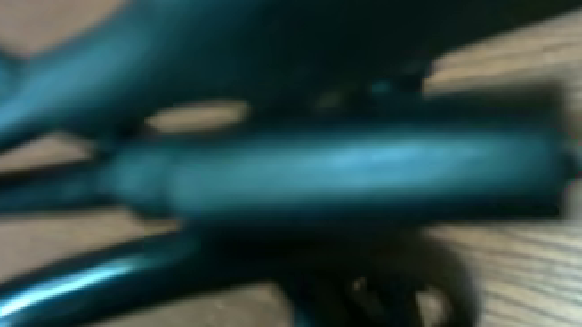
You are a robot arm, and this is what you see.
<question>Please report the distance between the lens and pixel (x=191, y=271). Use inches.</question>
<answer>It's about 2.9 in away.</answer>
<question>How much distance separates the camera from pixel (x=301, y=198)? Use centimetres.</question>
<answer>It's 6.6 cm away.</answer>
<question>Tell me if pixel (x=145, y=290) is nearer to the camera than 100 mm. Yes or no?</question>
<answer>Yes.</answer>
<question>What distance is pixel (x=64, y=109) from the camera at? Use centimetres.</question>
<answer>Roughly 7.0 cm.</answer>
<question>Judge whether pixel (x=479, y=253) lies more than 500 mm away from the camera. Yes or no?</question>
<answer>No.</answer>
